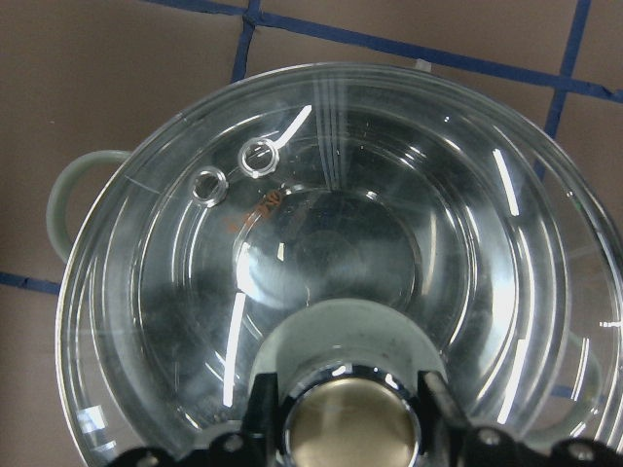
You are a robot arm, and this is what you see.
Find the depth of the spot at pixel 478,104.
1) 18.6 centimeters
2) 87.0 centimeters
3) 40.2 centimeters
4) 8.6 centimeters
1
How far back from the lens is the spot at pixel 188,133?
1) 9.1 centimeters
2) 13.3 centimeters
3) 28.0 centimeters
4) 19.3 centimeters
4
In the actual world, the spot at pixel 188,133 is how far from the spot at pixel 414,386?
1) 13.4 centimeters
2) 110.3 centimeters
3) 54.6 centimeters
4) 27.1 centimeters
1
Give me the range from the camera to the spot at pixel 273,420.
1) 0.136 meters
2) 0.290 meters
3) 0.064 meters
1
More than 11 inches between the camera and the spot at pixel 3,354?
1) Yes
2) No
1
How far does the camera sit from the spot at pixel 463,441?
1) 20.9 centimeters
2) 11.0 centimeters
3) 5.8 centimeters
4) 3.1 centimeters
2
